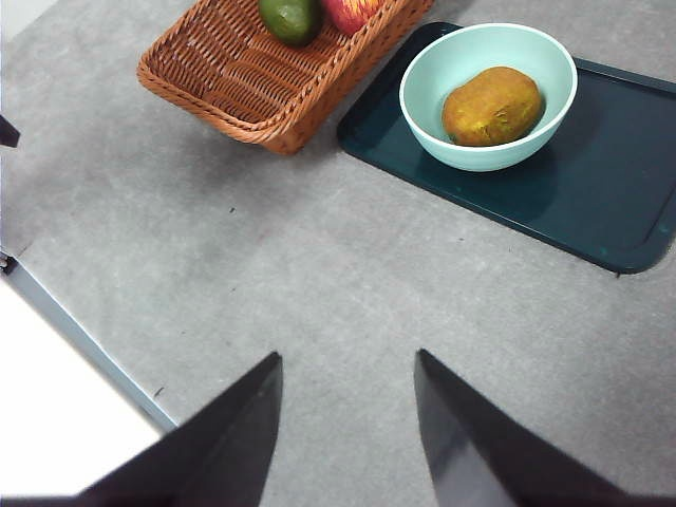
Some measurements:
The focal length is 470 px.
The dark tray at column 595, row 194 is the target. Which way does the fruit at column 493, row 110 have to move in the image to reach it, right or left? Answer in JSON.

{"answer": "right"}

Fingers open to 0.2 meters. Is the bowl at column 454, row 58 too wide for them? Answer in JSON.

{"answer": false}

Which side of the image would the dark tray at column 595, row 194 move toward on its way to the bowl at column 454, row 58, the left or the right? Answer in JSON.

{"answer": "left"}

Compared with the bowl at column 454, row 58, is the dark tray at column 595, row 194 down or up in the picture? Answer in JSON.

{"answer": "down"}

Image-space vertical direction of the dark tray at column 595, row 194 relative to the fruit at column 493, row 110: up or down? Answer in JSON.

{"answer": "down"}

